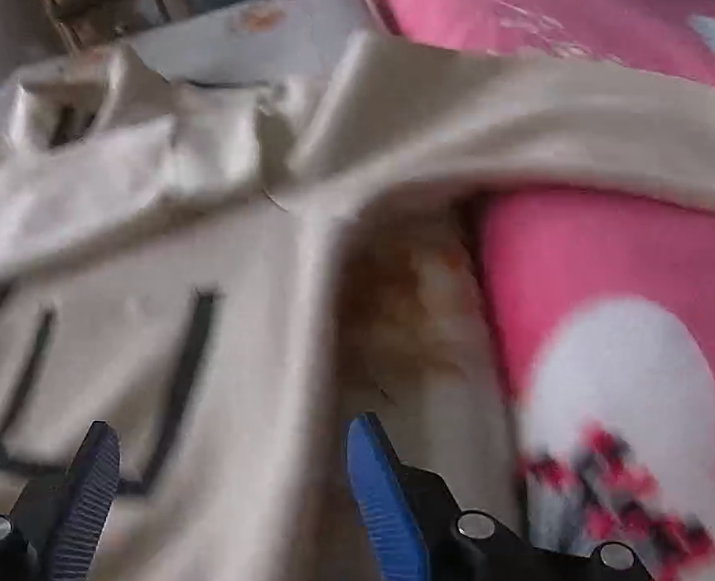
Compare the depth of the pink blanket at column 650, row 297 and the point at column 524, row 236; which is closer to the camera? Answer: Pretty sure it's the pink blanket at column 650, row 297.
How far off is the point at column 354, row 336 from whoever took this picture? Report lengths in centimeters. Answer: Close to 24.2 cm.
Depth to the black-outlined pocket at column 103, row 396, please. Report lengths in centimeters. Answer: It's 23.9 cm away.
